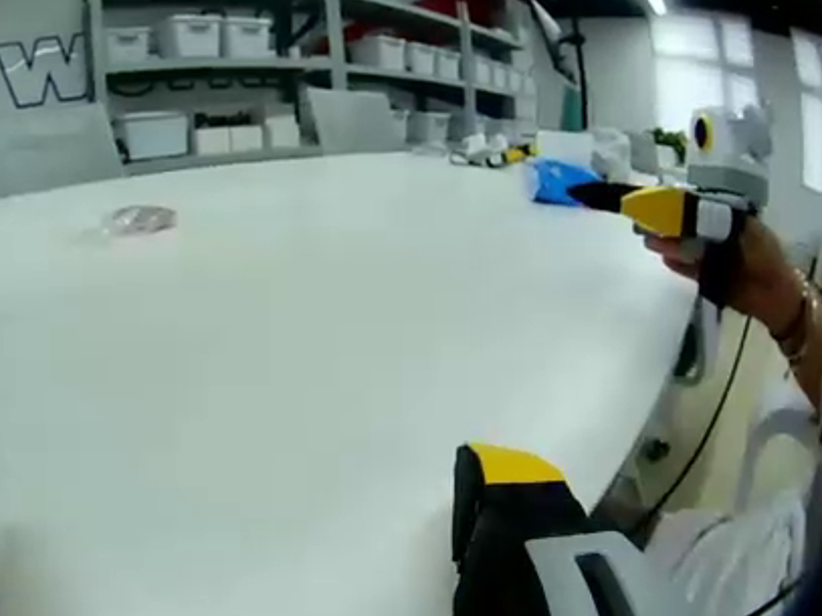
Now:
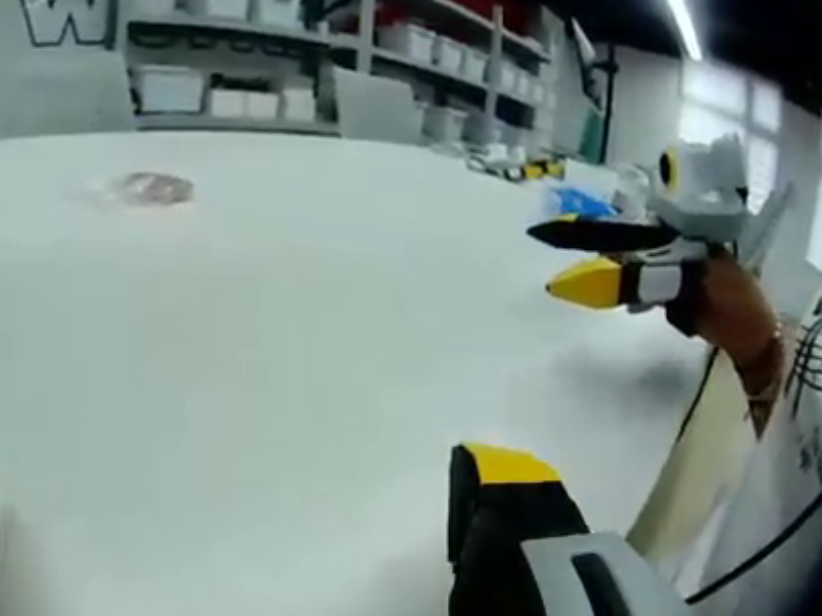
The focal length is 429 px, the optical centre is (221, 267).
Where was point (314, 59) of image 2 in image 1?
[291, 85]
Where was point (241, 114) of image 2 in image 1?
[227, 149]
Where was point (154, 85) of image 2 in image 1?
[139, 133]
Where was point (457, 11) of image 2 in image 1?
[422, 14]
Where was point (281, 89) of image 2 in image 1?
[263, 120]
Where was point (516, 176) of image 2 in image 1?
[497, 163]
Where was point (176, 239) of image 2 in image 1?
[162, 258]
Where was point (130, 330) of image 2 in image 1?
[117, 334]
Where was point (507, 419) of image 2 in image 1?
[492, 363]
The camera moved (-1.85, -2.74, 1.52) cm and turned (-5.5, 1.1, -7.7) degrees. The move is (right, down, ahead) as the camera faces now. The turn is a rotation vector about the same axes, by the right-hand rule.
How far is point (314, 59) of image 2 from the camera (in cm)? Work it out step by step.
In image 1: (291, 85)
Lens distortion: too large to triangulate
Depth ≈ 297.8 cm
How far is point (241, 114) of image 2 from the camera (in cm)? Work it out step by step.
In image 1: (227, 149)
Lens distortion: small
With the camera's turn undone = (227, 149) rotated by (5.5, -1.1, 7.7) degrees = (238, 105)
Parallax in y = 105 − 114 = -9 px, too small to triangulate
Depth ≈ 263.4 cm
